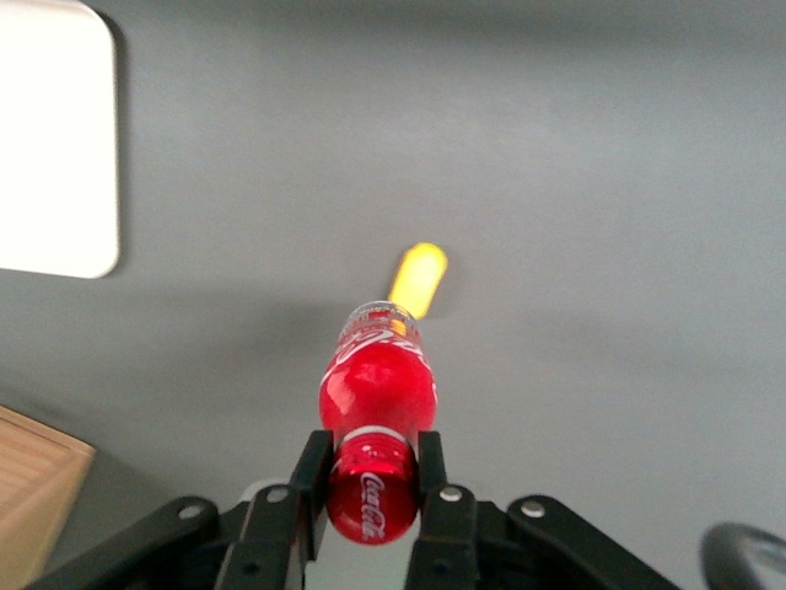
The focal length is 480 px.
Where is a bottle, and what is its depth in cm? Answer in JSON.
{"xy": [377, 382], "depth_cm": 16.8}
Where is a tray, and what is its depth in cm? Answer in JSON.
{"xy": [54, 137], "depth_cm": 47.3}
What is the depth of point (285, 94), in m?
0.468
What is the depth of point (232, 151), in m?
0.481
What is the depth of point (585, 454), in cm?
57.6
